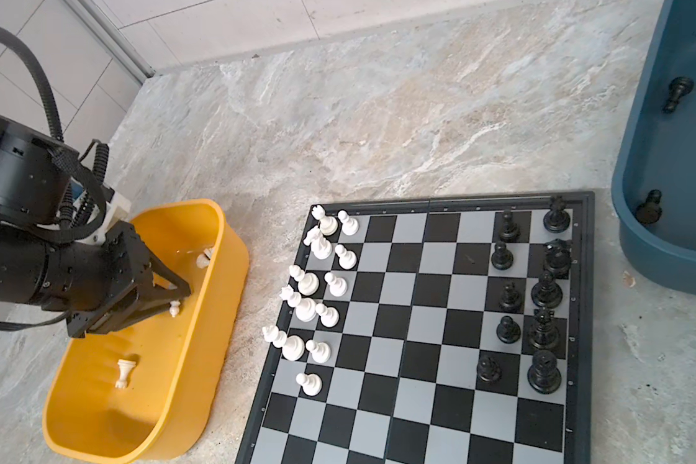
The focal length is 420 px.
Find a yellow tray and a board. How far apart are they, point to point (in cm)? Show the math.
Yellow tray: pixel (107, 425), depth: about 44.1 cm
Board: pixel (417, 451), depth: about 29.0 cm
Offset in the image plane: about 30.0 cm
Depth offset = 44.1 - 29.0 = 15.1 cm
Straight-line distance = sqrt(offset in the image plane^2 + depth offset^2) = sqrt(30.0^2 + 15.1^2) = 33.6 cm
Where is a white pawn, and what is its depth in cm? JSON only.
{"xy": [346, 256], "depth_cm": 37.6}
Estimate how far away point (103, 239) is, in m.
0.411
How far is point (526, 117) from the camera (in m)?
0.395
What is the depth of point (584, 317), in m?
0.282
